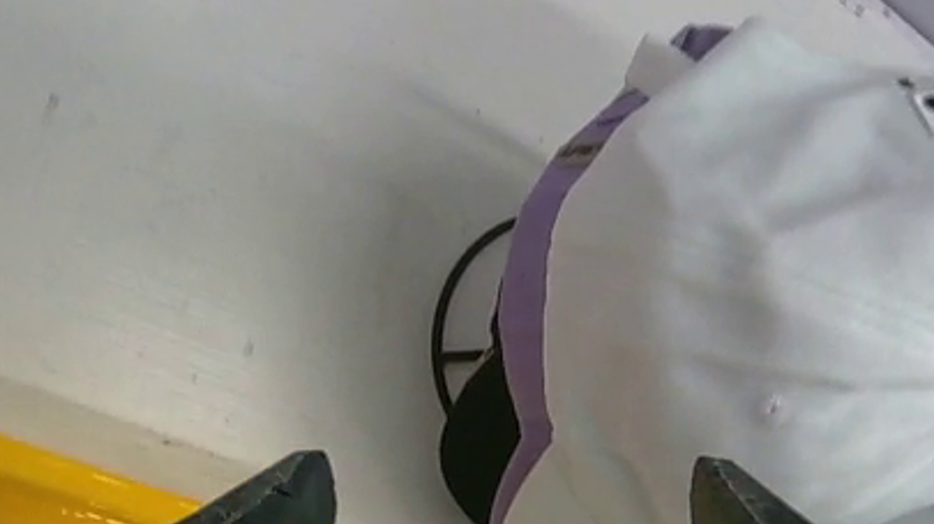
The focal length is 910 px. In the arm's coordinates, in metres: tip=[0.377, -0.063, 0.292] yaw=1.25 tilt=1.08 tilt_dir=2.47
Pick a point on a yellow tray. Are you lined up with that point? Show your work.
Yellow tray: pixel (21, 515)
Going straight down, the gripper lands at: (183, 466)
Gap right in the image ~ -0.060 m
Gap up in the image ~ -0.020 m
Image right, in the arm's axes = (cos(yaw), sin(yaw)) = (cos(1.25), sin(1.25)) = (0.315, 0.949)
Image up, in the arm's axes = (-sin(yaw), cos(yaw)) = (-0.949, 0.315)
Move = gap right * image right + gap up * image up = -0.060 * (0.315, 0.949) + (-0.020) * (-0.949, 0.315) = (0.000, -0.063) m
New position = tip + move = (0.377, -0.063) + (0.000, -0.063) = (0.377, -0.126) m
Length of the move = sqrt(0.000**2 + (-0.063)**2) = 0.063 m
Lined up (within 0.02 m)? 0.063 >= 0.02, so no
